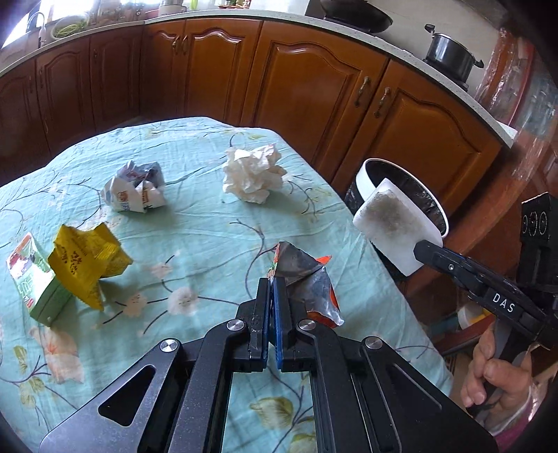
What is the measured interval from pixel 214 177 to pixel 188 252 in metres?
0.115

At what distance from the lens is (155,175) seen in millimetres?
201

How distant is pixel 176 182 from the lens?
0.794ft

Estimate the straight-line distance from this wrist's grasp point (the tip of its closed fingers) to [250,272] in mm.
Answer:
62

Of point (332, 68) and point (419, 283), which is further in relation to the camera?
point (419, 283)

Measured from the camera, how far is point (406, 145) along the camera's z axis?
0.544m

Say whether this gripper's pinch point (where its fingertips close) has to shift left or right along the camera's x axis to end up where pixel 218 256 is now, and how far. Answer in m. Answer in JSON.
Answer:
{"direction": "left", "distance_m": 0.046}

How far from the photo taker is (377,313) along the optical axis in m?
0.187

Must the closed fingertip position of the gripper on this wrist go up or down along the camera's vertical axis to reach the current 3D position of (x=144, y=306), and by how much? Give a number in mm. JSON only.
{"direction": "down", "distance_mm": 28}

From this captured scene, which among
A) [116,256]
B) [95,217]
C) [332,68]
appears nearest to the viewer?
[116,256]

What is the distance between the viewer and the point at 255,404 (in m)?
0.118

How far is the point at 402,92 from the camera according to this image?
450 mm

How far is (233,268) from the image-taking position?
0.190m

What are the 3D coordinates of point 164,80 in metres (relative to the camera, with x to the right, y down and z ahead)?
(-0.586, -0.836, 0.889)

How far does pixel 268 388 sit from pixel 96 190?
0.282 meters

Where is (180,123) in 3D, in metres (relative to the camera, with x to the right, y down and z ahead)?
(-0.219, -0.262, 0.458)

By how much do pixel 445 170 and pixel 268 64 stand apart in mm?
711

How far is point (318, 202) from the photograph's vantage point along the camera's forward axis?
0.888 ft

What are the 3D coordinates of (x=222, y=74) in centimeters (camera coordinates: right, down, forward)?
(-19.4, -65.5, 72.3)

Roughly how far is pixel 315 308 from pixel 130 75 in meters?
1.569

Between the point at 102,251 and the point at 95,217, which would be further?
the point at 95,217

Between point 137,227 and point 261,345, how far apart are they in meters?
0.183

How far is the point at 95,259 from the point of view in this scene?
11.5 centimetres

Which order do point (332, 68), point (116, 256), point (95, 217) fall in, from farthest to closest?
point (332, 68), point (95, 217), point (116, 256)

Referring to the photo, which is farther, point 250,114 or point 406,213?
point 250,114

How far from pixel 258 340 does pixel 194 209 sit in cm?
17.9

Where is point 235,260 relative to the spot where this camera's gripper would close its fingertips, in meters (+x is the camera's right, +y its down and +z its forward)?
(-0.030, -0.006, 0.065)
